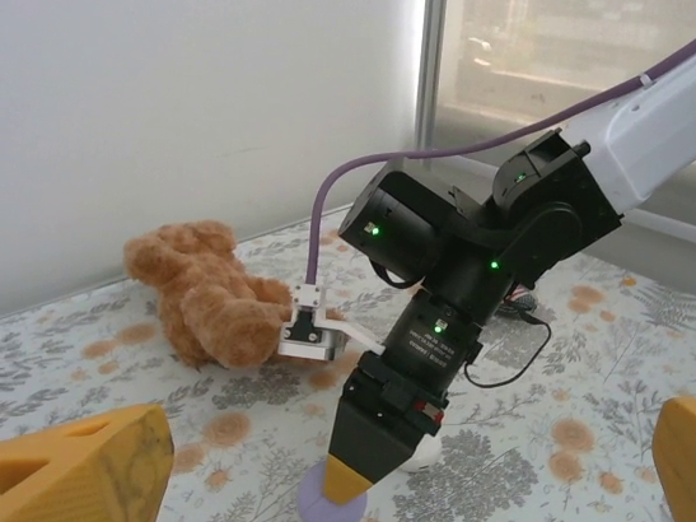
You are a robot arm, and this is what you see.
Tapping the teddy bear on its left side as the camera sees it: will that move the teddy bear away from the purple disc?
no
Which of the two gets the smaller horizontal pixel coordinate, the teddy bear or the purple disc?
the teddy bear
